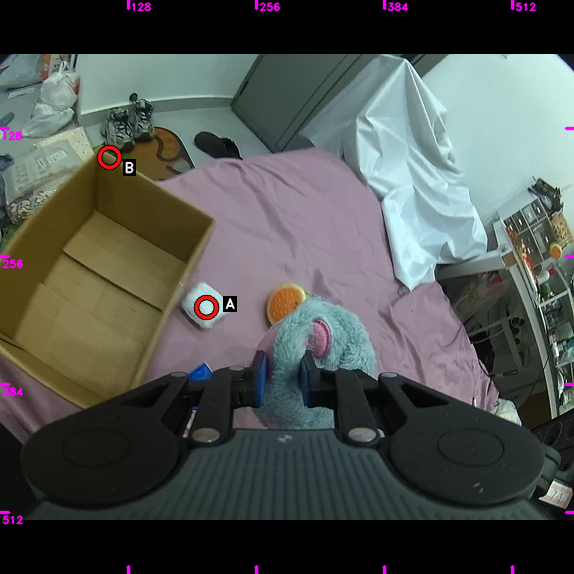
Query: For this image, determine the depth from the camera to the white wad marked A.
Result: 267 mm
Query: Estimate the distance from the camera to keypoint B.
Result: 192 mm
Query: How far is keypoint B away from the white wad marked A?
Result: 187 mm
